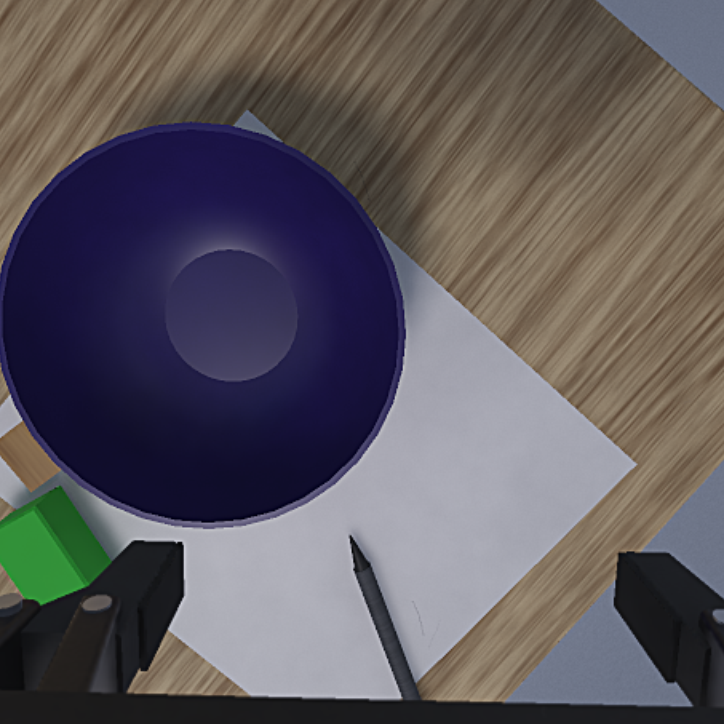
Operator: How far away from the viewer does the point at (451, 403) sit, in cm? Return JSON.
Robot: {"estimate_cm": 34.5}
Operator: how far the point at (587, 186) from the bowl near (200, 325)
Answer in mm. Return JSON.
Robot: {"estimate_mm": 216}
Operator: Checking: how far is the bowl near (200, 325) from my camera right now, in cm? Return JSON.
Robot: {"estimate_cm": 33.1}
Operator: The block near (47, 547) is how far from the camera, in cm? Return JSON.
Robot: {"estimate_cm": 32.7}
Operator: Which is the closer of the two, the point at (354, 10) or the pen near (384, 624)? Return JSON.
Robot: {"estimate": "point at (354, 10)"}
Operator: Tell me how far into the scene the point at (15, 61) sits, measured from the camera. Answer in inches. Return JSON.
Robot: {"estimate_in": 12.2}
